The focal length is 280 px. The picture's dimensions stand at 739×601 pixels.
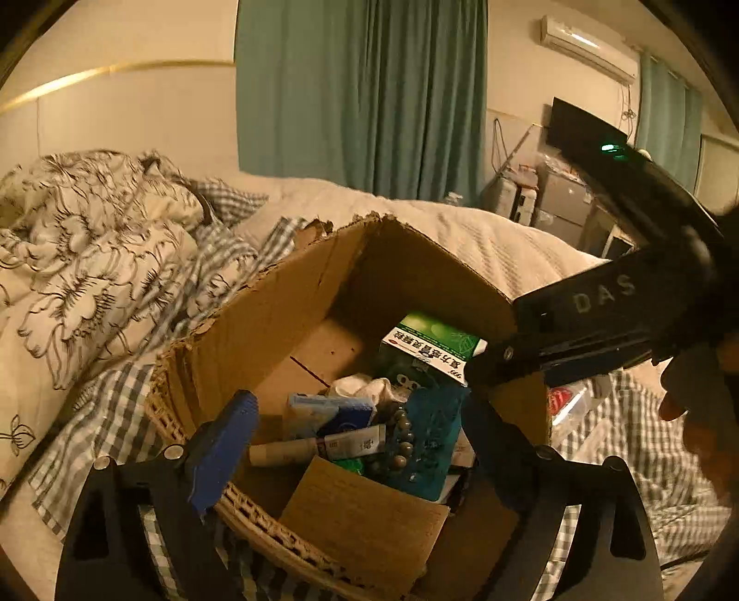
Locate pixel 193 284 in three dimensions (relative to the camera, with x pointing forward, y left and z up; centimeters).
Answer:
(31.9, 21.3, 4.1)

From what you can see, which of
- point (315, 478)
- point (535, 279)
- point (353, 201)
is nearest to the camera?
point (315, 478)

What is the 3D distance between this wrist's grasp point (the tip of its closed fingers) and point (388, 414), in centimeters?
12.8

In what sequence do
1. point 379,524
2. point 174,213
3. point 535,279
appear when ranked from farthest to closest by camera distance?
point 535,279 → point 174,213 → point 379,524

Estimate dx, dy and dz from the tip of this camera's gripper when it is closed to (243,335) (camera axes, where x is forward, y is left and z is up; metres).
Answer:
(0.035, 0.071, 0.023)

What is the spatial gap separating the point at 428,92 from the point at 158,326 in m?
2.422

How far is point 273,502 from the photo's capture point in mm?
187

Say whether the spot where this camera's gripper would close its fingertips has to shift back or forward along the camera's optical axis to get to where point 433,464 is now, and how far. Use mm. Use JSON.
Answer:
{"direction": "forward", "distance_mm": 61}

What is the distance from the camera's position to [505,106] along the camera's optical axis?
1514mm

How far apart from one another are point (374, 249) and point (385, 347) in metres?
0.104

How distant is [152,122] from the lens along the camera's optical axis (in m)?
0.477

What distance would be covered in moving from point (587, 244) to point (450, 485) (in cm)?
238.4

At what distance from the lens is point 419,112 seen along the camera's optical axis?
5.995ft

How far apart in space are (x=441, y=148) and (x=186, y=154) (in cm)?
196.9

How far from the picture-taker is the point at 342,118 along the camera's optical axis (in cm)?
158.9

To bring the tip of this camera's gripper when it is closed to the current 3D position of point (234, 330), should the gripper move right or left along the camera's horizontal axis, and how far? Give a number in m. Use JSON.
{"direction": "left", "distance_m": 0.070}

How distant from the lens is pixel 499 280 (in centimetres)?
48.1

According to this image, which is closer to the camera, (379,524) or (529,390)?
(379,524)

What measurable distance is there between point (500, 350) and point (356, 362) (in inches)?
8.32

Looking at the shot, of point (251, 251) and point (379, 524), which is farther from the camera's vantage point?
point (251, 251)

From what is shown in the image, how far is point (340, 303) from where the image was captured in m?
0.340

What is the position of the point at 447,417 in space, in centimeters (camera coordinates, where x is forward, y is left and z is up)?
(21.2, -7.1, -8.2)

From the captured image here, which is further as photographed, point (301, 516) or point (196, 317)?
point (196, 317)

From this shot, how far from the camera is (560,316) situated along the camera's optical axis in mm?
80

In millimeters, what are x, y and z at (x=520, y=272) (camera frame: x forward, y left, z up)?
(484, -313, 86)

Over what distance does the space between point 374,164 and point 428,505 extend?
98.54 inches

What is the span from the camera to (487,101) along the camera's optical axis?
1547 mm
